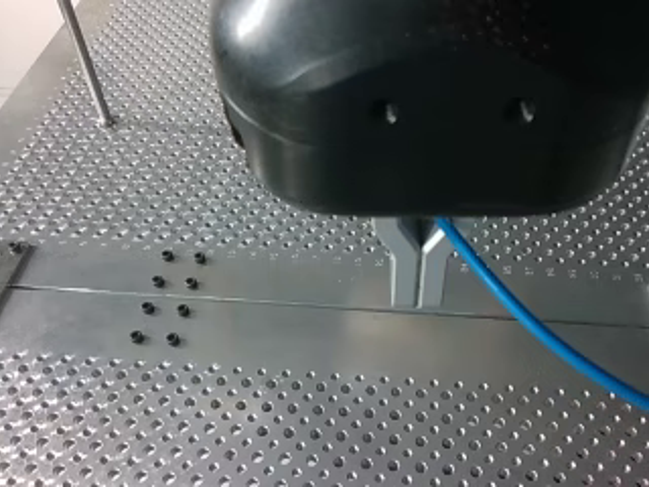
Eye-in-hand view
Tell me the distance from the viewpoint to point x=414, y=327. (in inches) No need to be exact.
Approx. 21 in
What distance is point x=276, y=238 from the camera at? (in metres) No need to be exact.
Approx. 0.60 m
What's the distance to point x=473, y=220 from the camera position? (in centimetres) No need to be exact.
Approx. 61 cm
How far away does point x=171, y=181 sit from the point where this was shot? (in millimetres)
Approx. 661 mm
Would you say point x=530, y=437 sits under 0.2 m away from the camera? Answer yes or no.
No
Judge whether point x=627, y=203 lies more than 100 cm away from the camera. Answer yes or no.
No
